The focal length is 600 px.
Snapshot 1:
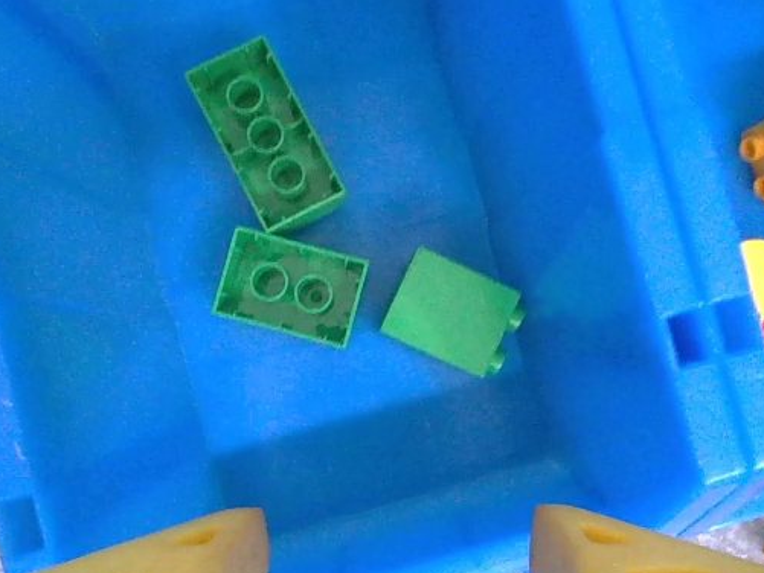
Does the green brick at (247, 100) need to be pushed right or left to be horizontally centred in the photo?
right

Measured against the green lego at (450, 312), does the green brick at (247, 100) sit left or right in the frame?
left

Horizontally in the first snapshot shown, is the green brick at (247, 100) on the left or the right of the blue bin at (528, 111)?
left

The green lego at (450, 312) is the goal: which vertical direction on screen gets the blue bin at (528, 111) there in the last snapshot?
down

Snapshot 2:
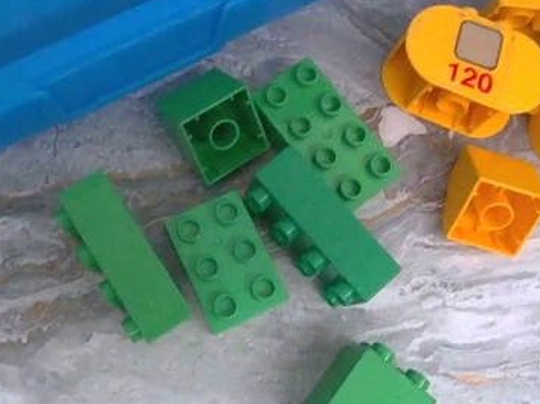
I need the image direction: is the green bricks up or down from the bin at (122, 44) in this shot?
down

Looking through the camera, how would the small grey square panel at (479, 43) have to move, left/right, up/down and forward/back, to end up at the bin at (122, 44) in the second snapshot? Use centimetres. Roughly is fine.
14 left, 1 down, 4 back

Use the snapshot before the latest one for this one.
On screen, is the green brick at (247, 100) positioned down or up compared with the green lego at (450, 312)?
up

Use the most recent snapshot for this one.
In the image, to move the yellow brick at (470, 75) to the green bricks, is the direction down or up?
down

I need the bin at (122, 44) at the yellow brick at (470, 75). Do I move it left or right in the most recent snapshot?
right

